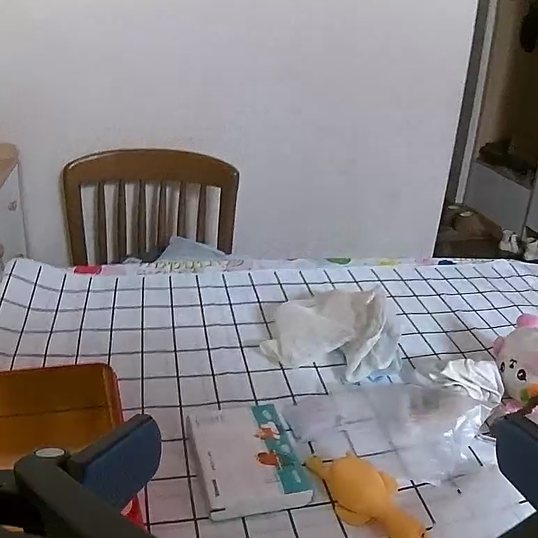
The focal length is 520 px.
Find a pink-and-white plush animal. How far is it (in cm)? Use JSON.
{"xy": [537, 359], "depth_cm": 52.1}
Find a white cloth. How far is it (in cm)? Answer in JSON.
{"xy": [359, 325], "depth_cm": 58.1}
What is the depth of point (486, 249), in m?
2.937
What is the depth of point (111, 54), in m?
1.116
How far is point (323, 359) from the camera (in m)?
0.596
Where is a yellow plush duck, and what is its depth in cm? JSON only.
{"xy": [359, 488], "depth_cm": 40.1}
